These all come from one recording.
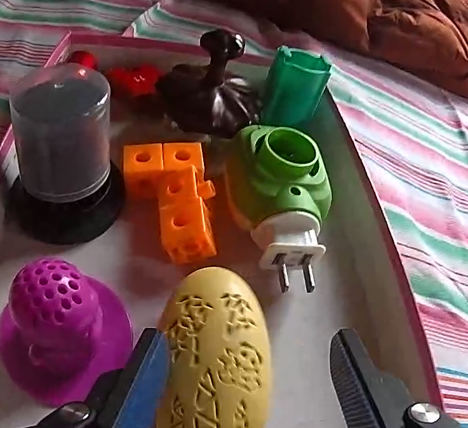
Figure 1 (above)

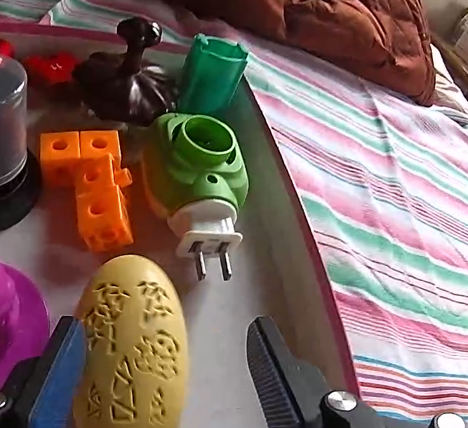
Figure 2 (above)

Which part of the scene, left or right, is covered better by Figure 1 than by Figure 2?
left
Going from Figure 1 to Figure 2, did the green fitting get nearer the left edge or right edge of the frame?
left edge
